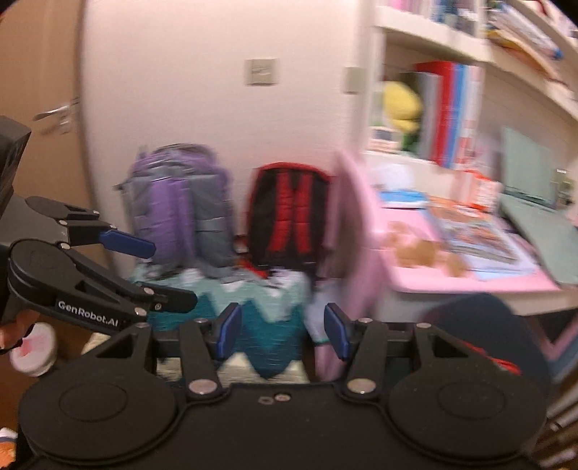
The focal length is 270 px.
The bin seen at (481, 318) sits 339 mm from the camera.
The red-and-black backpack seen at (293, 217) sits 825 mm from the camera.
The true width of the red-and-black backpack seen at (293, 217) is 251 mm.
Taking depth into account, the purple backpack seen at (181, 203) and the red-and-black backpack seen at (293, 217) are 338 mm apart.
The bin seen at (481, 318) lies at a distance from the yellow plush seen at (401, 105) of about 521 mm.
